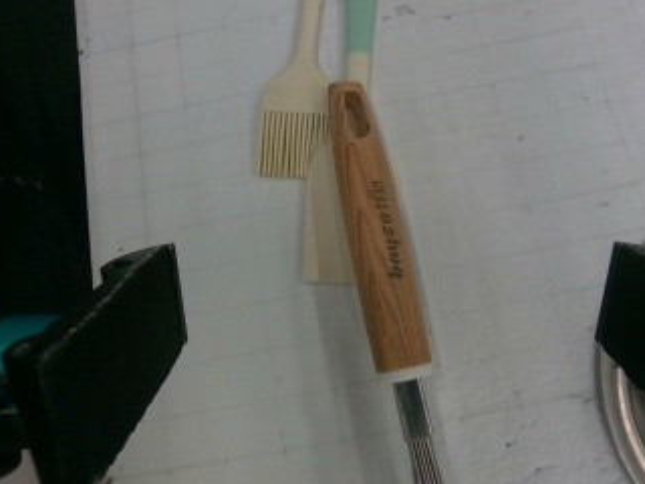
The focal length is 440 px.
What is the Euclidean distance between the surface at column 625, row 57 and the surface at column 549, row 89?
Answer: 1.5 inches
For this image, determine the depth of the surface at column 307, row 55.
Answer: 8.0 inches
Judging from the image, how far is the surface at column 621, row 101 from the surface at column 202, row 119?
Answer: 7.5 inches
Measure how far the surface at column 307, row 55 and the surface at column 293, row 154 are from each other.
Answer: 1.9 inches
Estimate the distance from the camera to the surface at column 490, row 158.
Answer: 7.5 inches
